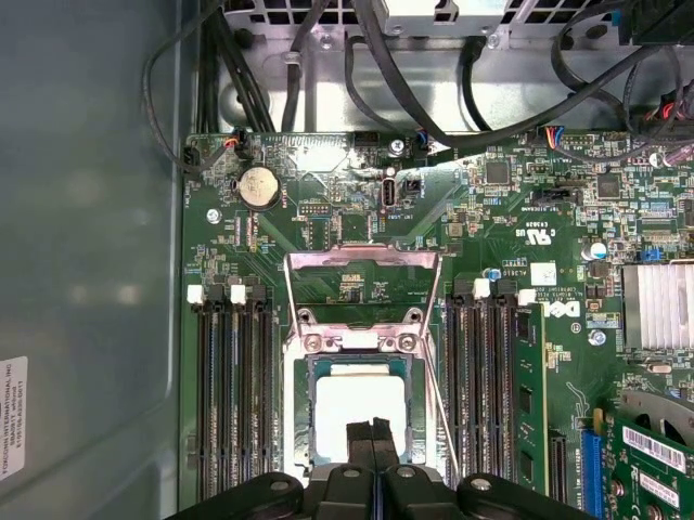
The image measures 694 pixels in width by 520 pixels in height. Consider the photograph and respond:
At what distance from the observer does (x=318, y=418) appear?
0.207 meters

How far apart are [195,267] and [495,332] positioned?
0.154m

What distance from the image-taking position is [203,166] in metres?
0.208

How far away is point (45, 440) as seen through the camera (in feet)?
0.400

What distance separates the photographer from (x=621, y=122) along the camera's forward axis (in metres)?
0.225

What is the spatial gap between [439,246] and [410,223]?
0.019 metres

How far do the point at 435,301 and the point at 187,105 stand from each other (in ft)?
0.552

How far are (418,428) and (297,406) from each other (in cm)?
6.1

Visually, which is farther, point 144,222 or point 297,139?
point 297,139

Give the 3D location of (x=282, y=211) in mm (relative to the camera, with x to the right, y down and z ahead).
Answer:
(-32, -27, 222)

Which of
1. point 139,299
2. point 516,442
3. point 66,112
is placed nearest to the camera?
point 66,112

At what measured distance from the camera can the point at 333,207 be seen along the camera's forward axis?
0.222 metres

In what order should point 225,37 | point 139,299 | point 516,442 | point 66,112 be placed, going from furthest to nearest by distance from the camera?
1. point 225,37
2. point 516,442
3. point 139,299
4. point 66,112

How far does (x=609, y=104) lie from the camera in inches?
8.76

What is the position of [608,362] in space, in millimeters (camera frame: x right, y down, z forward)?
(134, 50, 216)

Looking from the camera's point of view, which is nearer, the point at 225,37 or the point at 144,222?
the point at 144,222

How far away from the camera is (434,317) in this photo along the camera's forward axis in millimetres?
218

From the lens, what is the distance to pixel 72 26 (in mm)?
139

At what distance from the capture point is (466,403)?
213mm

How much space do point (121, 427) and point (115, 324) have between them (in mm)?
41

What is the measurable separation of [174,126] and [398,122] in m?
0.117

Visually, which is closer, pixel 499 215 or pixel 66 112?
pixel 66 112

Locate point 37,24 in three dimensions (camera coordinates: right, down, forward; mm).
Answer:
(-89, -70, 123)
